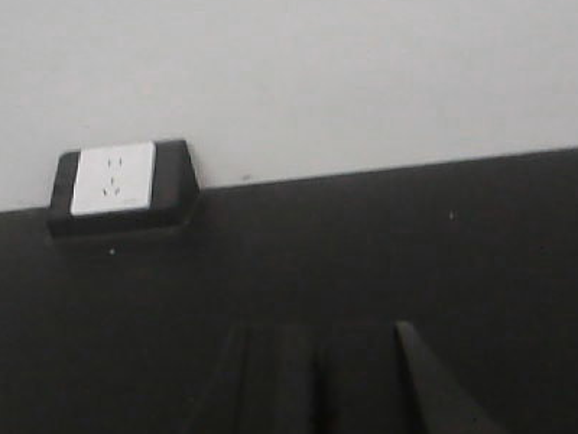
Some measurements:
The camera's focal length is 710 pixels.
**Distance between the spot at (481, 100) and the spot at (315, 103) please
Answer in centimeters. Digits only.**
17.9

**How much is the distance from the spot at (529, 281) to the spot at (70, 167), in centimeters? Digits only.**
50.5

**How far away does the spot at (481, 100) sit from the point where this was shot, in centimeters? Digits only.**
75.3

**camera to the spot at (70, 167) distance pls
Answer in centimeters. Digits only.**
80.1

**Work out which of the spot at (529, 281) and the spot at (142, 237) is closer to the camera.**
spot at (529, 281)

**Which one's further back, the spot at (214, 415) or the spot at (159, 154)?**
spot at (159, 154)

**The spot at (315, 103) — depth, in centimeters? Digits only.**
77.0

